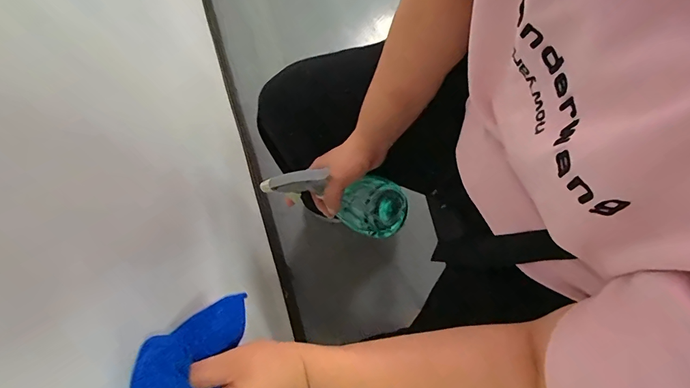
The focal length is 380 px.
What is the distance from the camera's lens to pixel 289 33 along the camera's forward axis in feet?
3.630

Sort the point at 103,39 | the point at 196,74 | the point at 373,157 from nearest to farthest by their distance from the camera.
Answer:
the point at 373,157, the point at 103,39, the point at 196,74

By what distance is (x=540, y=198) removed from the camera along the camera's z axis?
0.816 feet

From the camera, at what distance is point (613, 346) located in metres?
0.195

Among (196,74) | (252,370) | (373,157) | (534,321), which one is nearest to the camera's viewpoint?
(252,370)

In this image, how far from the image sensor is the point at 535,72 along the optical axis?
0.254 meters

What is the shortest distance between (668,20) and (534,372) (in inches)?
9.27

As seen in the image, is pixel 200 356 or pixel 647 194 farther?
pixel 200 356

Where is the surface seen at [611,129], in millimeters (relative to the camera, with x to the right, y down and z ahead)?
(135, -32, 190)

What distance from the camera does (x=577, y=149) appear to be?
0.677ft

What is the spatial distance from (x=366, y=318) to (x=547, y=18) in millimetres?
801

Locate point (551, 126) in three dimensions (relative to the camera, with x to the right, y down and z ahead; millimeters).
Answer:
(133, -43, 243)

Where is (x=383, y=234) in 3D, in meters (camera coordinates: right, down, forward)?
(0.056, 0.059, 0.552)

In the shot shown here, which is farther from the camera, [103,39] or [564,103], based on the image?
[103,39]

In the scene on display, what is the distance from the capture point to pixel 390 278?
3.132 feet

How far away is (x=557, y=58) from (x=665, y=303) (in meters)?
0.151

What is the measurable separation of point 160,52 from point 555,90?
2.918ft

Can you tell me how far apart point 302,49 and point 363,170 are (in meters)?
0.808

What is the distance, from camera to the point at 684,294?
161 mm

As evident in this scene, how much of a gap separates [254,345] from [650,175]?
280mm

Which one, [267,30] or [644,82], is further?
[267,30]

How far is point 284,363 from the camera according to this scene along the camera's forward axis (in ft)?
0.947

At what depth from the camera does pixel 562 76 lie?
236mm
